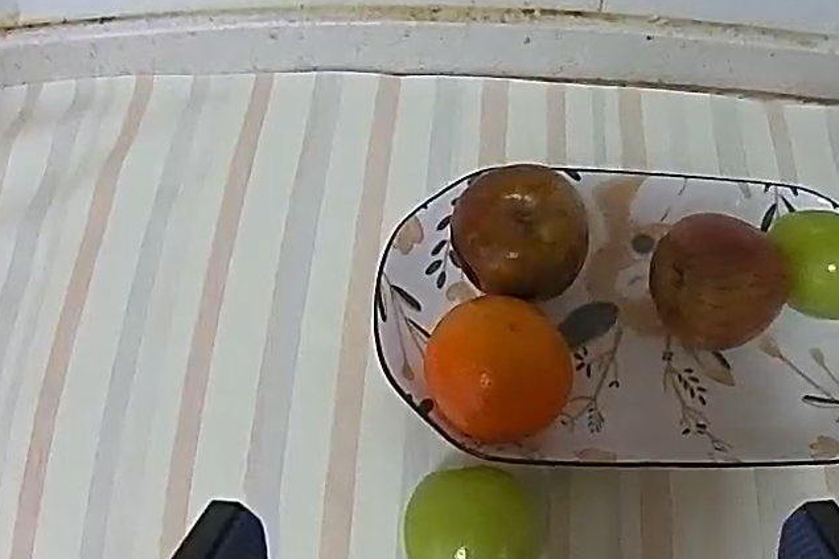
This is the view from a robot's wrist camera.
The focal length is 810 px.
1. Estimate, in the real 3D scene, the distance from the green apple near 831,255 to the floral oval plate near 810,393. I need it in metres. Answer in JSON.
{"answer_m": 0.071}
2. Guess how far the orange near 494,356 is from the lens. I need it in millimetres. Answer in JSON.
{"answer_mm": 335}
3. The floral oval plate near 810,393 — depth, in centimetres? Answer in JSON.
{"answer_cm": 39.3}
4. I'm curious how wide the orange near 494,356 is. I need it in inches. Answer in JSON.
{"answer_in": 2.5}
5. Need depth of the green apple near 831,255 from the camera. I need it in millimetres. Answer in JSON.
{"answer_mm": 379}
